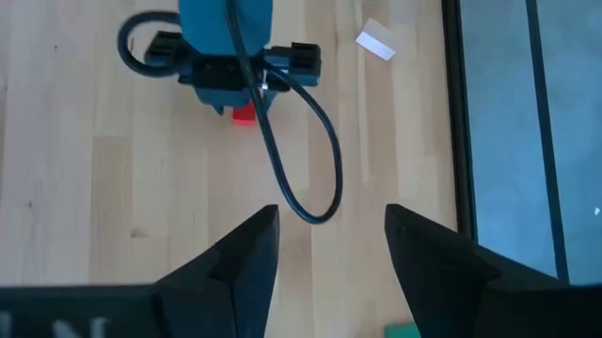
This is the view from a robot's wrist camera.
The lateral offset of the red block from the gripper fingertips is 90 millimeters left.
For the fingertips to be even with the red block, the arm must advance 316 millimeters.
